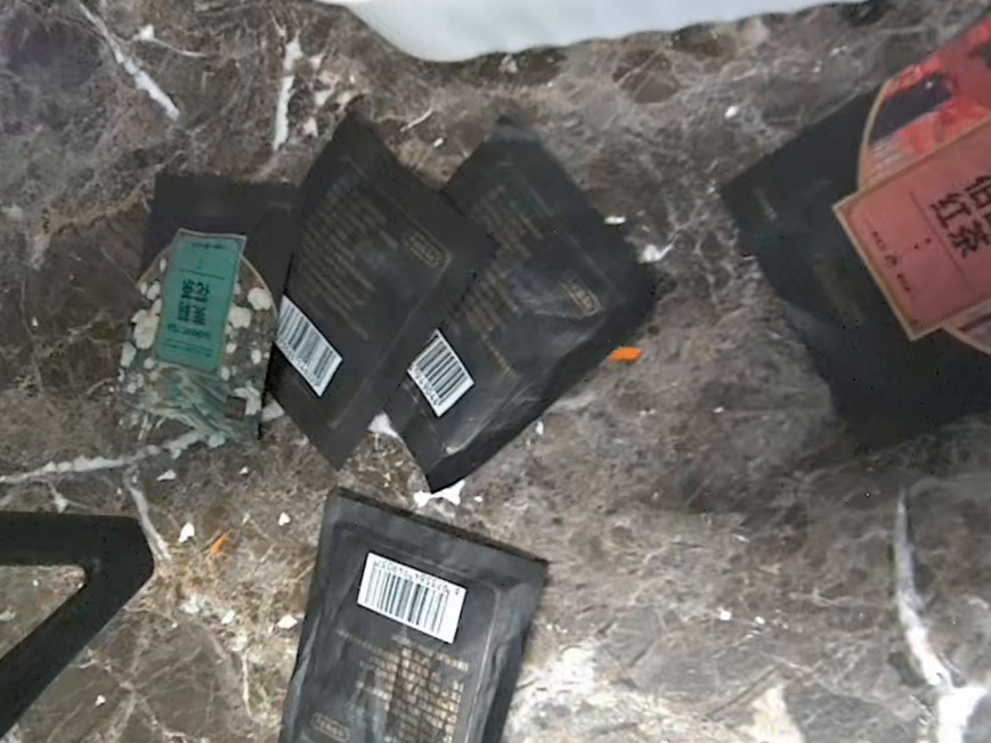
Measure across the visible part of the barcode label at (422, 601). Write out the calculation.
Real span ~ 3.5 cm
Edges: (361, 577), (460, 617)
Span in the image = sqrt((460 - 361)**2 + (617 - 577)**2) = 107 px
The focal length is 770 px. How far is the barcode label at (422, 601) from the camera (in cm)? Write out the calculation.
Depth = focal length * real span / span in the image = 770 * 3.5 / 107 = 25.2 cm
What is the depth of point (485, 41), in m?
0.231
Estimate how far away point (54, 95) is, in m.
0.346
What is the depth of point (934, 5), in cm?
19.6
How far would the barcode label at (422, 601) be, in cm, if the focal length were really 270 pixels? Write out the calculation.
Depth = focal length * real span / span in the image = 270 * 3.5 / 107 = 8.8 cm
